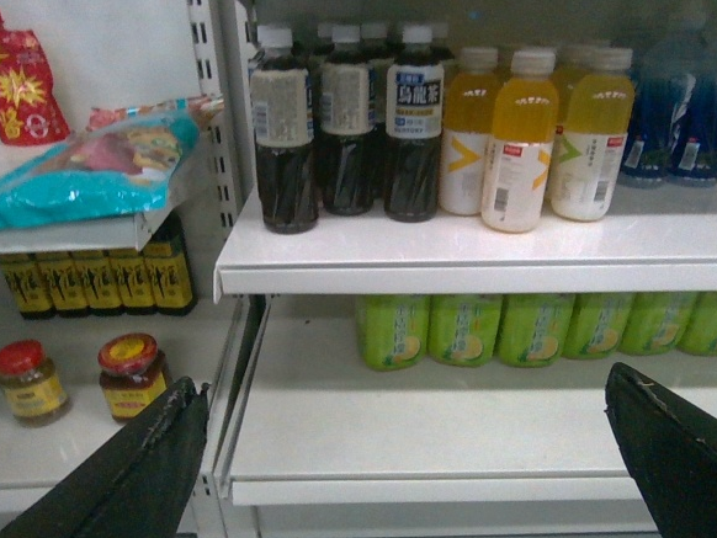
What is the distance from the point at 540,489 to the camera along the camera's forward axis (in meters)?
0.608

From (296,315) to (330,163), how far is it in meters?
0.378

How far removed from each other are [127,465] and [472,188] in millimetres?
551

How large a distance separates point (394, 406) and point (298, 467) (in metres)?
0.158

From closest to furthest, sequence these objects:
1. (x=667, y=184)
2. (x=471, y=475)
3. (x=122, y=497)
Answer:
(x=122, y=497), (x=471, y=475), (x=667, y=184)

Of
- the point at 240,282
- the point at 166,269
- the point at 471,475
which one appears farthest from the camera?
the point at 166,269

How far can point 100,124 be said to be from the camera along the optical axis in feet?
2.440

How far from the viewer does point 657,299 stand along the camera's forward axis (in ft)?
2.342

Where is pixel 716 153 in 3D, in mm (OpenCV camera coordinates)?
(488, -158, 677)

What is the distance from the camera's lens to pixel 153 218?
51.7cm

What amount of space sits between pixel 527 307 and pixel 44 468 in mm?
666

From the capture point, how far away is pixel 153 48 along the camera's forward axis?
73.1 cm

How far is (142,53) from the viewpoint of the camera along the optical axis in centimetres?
73.2

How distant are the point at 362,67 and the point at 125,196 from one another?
277mm

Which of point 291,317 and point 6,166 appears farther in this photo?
point 291,317

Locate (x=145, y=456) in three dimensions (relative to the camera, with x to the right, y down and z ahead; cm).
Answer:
(-3.3, 2.9, 7.7)

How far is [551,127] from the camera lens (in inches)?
20.28

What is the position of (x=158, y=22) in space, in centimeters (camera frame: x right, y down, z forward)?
(-28.8, -35.6, 71.6)

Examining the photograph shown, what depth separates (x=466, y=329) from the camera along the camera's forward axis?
0.720 m

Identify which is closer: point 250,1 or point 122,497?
point 122,497

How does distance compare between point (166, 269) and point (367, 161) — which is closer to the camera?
point (367, 161)

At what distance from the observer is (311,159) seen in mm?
548

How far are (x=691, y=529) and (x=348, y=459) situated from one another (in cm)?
58.8
